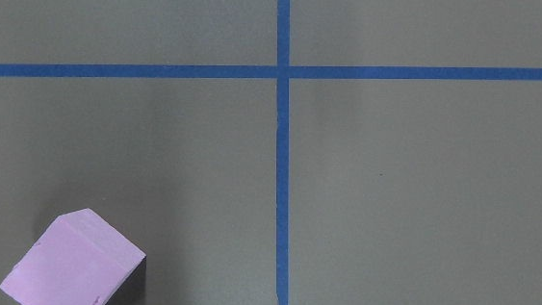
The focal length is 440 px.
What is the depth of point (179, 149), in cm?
35.7
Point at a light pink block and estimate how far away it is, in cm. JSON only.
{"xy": [76, 266], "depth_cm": 29.3}
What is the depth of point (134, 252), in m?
0.341
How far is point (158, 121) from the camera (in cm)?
35.6
